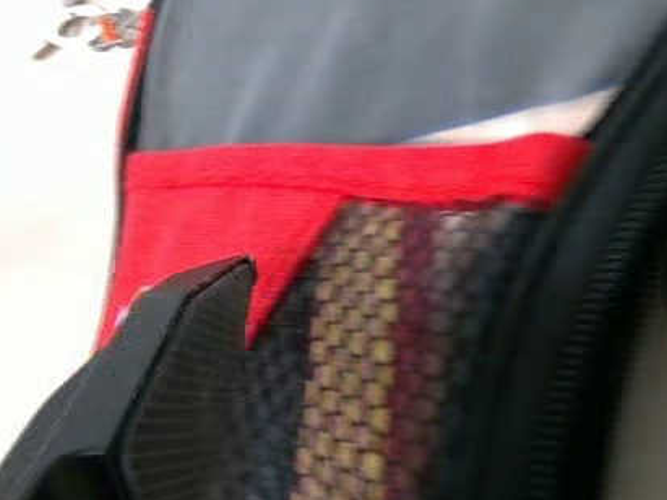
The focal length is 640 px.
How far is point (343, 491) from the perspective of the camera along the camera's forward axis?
0.304 ft

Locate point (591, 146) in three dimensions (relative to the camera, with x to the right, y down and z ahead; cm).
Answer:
(3.6, -1.5, 8.7)

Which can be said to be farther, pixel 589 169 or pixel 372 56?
pixel 372 56

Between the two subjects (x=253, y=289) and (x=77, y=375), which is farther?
(x=253, y=289)

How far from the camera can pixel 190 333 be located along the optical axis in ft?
0.254

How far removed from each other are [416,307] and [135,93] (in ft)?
0.421

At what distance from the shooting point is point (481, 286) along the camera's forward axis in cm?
9.0

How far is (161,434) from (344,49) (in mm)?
91

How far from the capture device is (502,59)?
0.110m

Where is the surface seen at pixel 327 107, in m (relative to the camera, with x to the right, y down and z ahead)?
(-0.001, -0.030, 0.134)

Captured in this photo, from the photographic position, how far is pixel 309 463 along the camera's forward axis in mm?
97

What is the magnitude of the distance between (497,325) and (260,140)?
0.256ft

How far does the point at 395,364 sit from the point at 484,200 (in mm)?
28

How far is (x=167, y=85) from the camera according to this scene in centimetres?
17.8

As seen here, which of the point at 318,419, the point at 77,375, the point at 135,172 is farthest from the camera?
the point at 135,172

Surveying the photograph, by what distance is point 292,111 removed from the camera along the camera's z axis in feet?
0.462

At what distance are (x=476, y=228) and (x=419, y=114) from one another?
3.3 centimetres

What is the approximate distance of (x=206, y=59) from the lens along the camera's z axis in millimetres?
169

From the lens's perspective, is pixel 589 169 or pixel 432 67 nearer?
pixel 589 169

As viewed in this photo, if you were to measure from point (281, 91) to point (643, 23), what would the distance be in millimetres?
79

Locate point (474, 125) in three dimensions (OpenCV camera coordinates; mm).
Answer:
(24, -21, 108)

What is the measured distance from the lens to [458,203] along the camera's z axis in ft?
0.317

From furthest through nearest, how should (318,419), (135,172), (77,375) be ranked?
(135,172)
(318,419)
(77,375)
